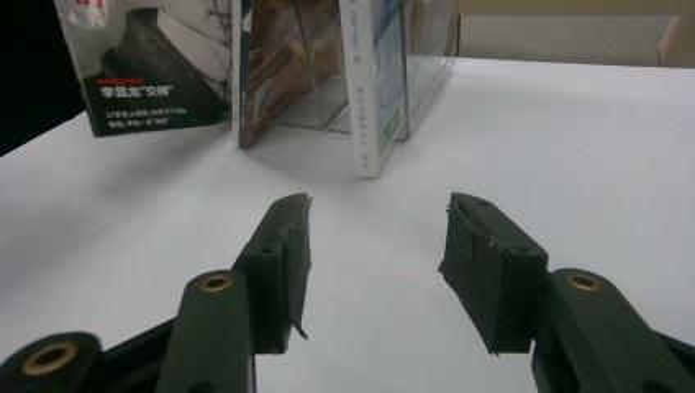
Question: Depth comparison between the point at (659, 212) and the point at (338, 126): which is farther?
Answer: point at (338, 126)

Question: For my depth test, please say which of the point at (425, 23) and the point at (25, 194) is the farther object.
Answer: point at (25, 194)

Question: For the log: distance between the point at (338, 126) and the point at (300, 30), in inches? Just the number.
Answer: 3.3

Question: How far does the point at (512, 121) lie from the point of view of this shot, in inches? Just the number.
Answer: 11.3

